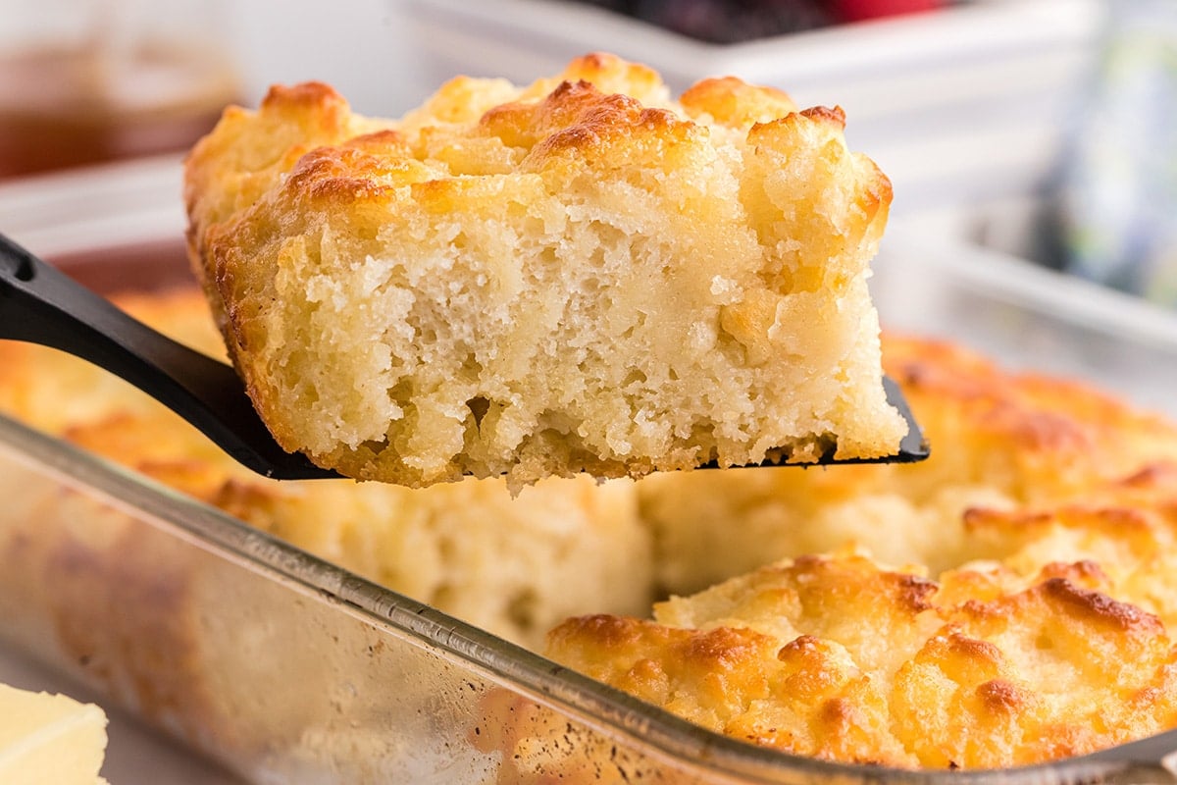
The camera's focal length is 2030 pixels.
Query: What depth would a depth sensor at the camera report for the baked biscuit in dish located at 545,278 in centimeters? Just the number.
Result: 22.4
